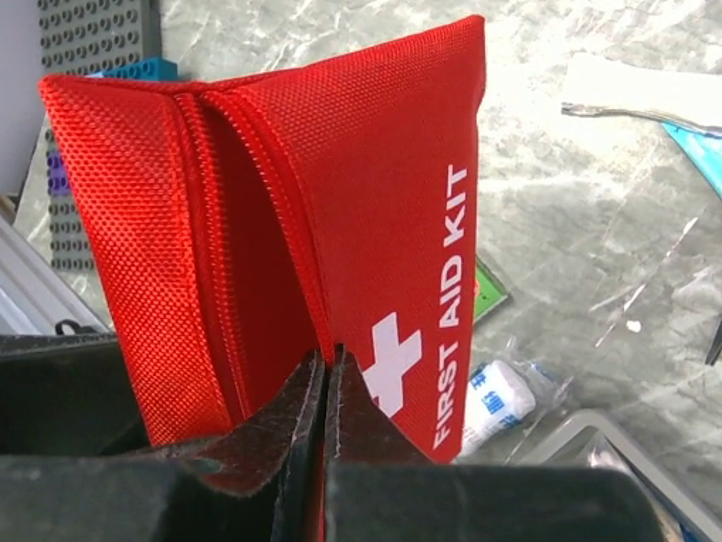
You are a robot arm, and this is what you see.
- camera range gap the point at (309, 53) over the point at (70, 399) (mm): 222
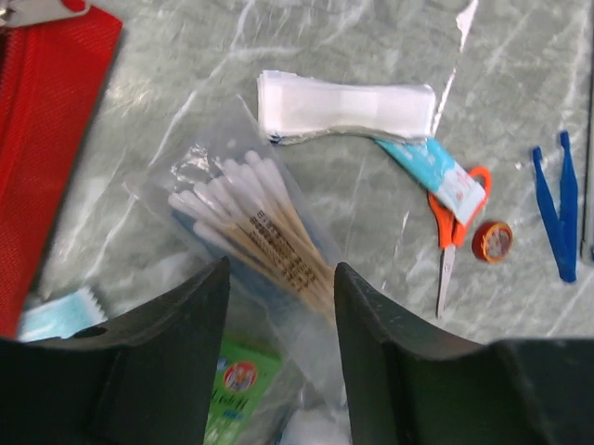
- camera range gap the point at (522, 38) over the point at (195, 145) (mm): 48
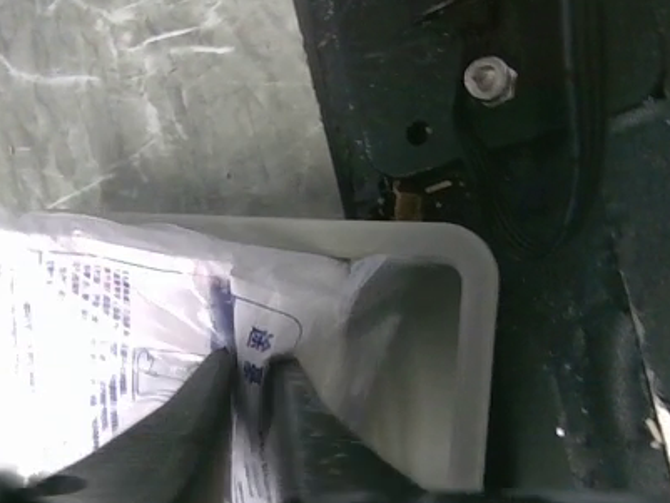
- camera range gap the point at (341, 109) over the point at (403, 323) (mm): 34
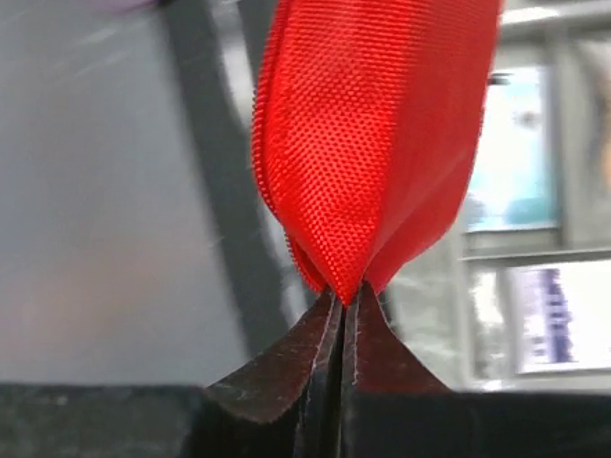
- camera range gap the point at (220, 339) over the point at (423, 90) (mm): 306
